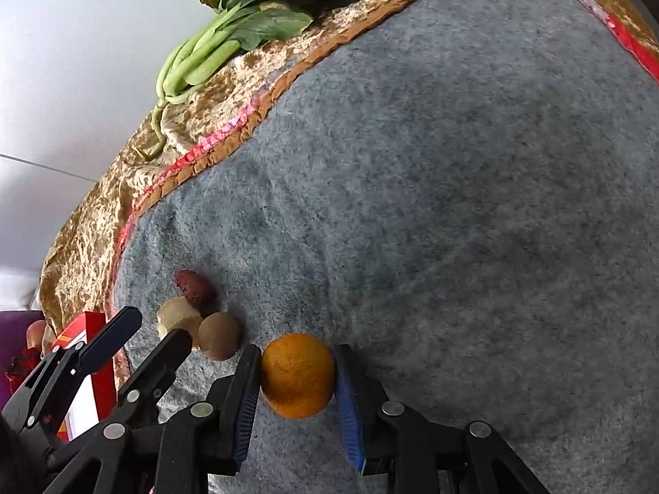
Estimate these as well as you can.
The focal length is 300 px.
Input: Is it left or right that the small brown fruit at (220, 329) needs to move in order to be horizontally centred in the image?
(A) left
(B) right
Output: B
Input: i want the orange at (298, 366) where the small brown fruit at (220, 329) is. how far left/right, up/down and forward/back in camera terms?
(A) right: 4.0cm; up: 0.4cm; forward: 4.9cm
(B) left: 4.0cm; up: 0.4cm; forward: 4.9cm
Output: B
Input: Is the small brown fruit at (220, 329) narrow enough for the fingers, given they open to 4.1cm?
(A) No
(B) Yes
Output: B
